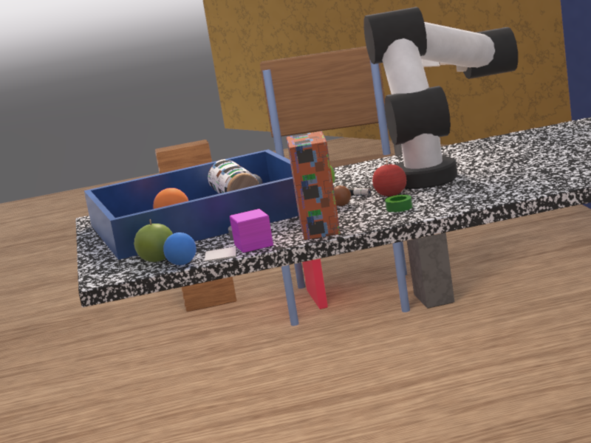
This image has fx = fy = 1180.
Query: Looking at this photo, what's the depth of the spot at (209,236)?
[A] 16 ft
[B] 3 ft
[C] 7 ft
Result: C
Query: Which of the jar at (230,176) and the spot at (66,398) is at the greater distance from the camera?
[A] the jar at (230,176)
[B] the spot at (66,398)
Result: B
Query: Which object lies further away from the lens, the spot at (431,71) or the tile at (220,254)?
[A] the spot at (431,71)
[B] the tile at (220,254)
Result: A
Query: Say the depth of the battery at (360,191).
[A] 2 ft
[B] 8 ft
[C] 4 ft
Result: B
